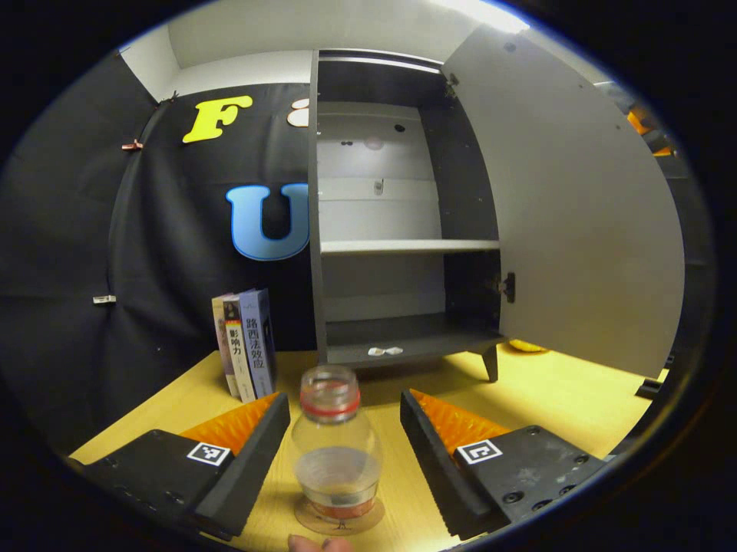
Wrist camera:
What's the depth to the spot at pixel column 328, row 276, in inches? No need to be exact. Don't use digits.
twenty-four inches

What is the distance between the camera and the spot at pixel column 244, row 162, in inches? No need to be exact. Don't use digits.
twenty-seven inches

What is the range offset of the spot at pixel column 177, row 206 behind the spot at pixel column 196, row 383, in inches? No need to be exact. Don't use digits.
eight inches

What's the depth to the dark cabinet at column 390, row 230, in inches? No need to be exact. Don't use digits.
twenty-five inches

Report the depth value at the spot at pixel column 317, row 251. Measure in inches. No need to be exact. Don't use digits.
thirteen inches

